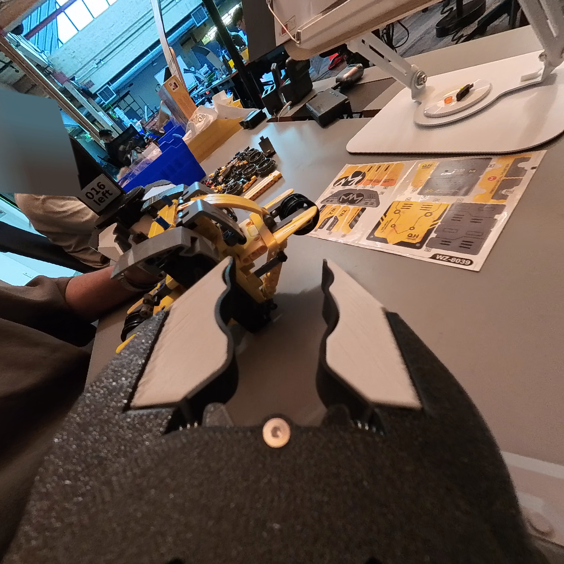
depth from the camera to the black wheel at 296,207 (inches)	7.5
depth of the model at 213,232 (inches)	6.6
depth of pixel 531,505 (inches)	3.0
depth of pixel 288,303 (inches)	9.1
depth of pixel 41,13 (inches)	166.1
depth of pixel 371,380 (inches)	2.6
